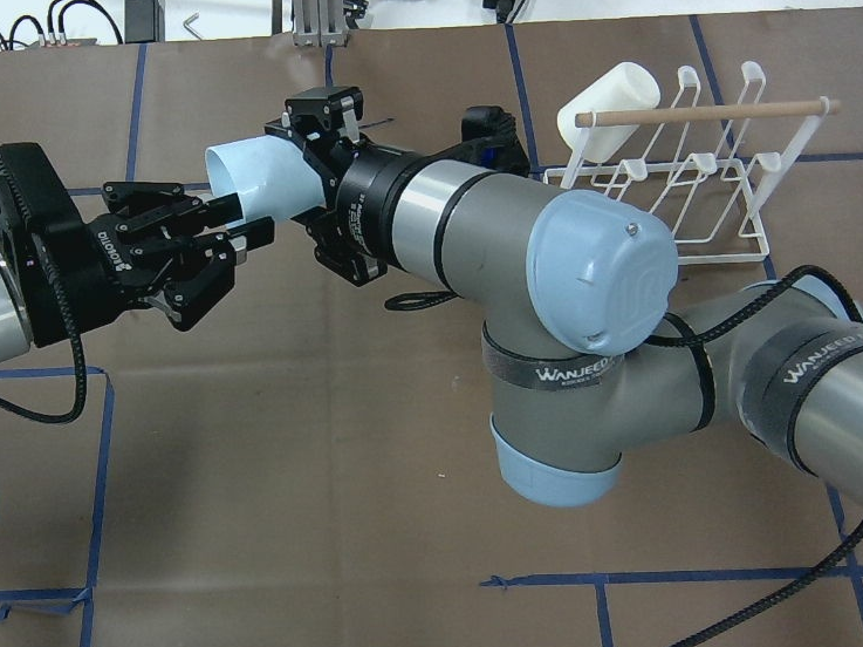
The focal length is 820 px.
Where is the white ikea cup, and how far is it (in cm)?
(623, 86), 81.7 cm
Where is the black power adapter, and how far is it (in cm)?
(144, 15), 120.2 cm
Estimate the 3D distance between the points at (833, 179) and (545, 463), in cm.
71.0
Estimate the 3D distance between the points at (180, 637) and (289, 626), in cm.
10.4
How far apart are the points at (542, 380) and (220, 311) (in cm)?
52.6
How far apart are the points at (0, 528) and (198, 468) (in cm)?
20.7
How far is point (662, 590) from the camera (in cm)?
77.0
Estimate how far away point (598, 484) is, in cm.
49.5
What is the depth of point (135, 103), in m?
1.046
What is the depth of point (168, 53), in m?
1.087
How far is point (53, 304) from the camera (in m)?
0.515
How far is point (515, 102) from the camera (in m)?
1.013
